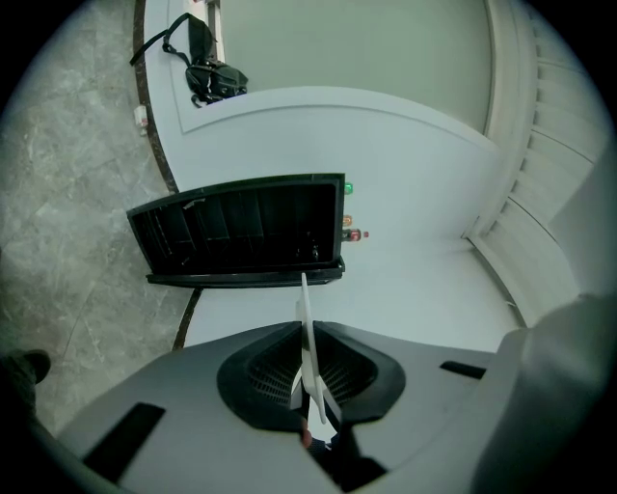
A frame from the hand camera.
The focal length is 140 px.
The depth at the surface at (x=216, y=126) is 56 centimeters.
Along the camera's viewing axis, the surface at (x=428, y=198) is 88 centimeters out.
The camera sees the surface at (x=367, y=137) at a depth of 65 centimeters.
In this photo, of the surface at (x=287, y=266) and the surface at (x=417, y=241), the more distant one is the surface at (x=417, y=241).
Seen from the camera, the surface at (x=203, y=208) lies at a depth of 76 centimeters.
